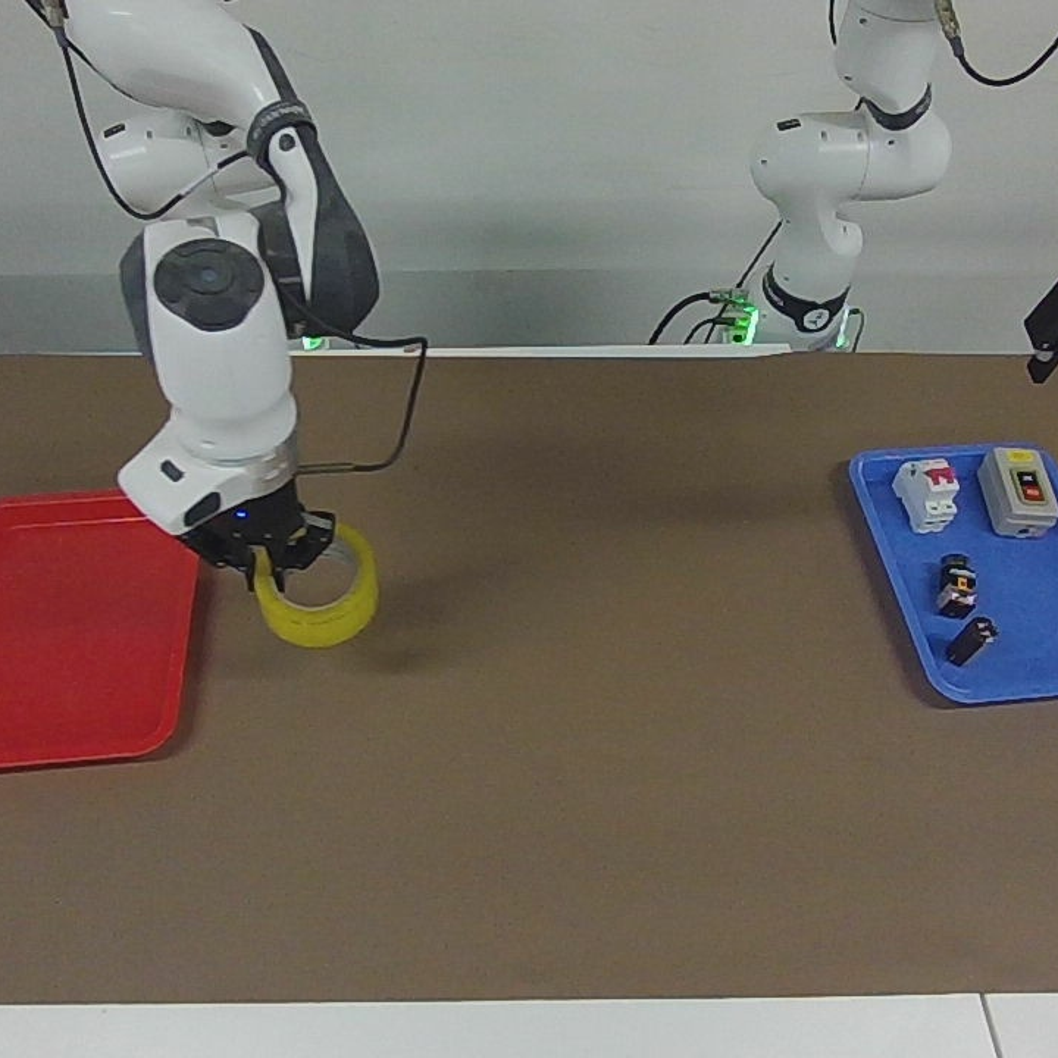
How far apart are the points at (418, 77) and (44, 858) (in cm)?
132.3
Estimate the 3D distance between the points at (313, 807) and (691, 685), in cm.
40.5
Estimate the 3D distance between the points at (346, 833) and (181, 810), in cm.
16.3
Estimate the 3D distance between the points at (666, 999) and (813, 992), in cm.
12.9
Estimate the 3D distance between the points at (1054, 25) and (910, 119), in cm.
73.7
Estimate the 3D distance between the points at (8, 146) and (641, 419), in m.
1.284
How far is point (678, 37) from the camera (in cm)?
151.6
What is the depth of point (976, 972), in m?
0.799
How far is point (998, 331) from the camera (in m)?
2.089
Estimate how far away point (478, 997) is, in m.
0.781
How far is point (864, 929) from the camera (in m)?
0.820
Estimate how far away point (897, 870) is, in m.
0.851
